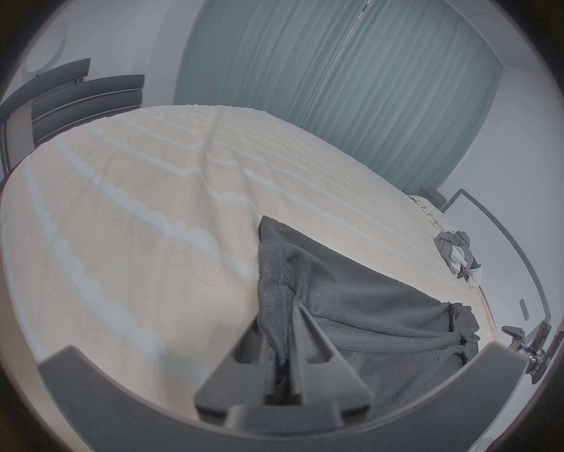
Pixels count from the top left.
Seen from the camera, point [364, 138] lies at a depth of 1.240 meters.
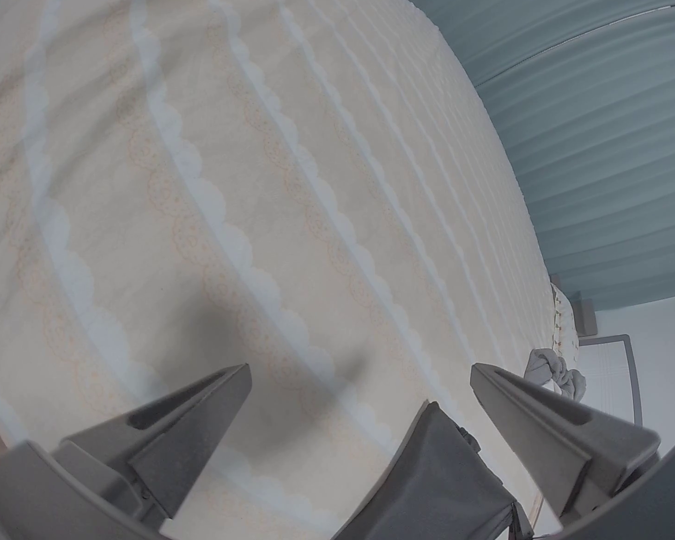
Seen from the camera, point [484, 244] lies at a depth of 0.370 meters.
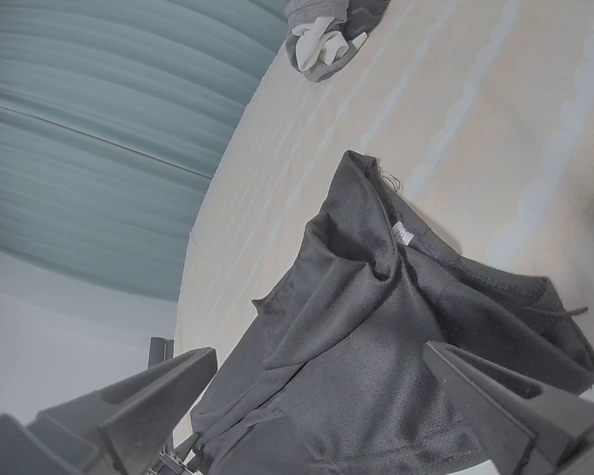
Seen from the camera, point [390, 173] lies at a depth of 0.168 meters.
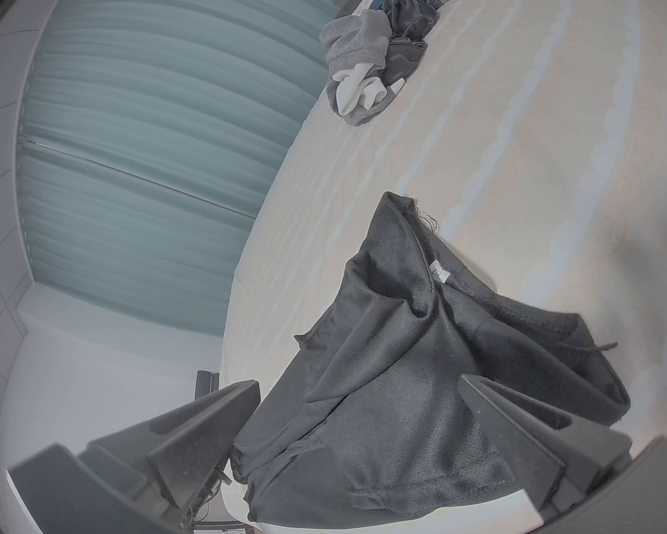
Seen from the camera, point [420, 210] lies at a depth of 0.176 meters.
